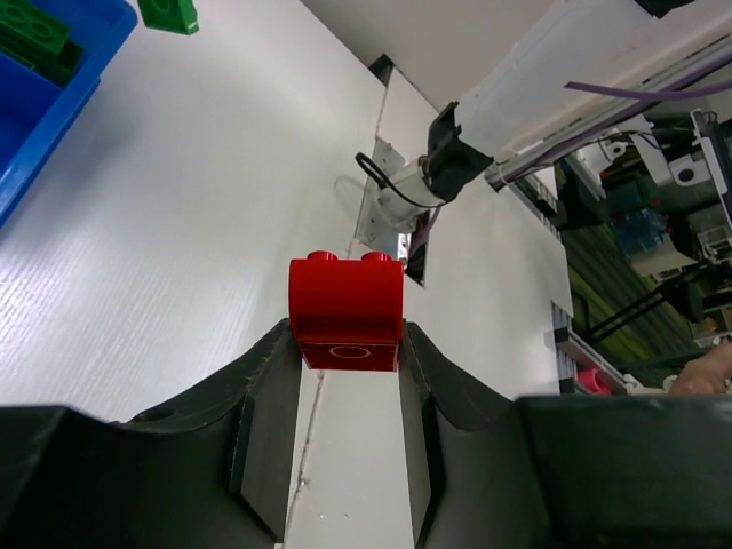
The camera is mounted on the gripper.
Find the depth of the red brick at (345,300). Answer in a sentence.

The camera is separated from the red brick at (345,300) by 12.4 centimetres.

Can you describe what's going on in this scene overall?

Two dark gripper fingers are holding a toy building brick over a pale work surface, with a container of more bricks at the upper left. A white robot arm-like structure with black joints and cables stands on the table, and beyond the table's edge is a cluttered room. Part of a person's hand shows at the right edge.

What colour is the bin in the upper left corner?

Bright blue

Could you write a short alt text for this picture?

A dark gripper holds a toy brick above a white tabletop, with part of a robot arm and a cluttered room behind.

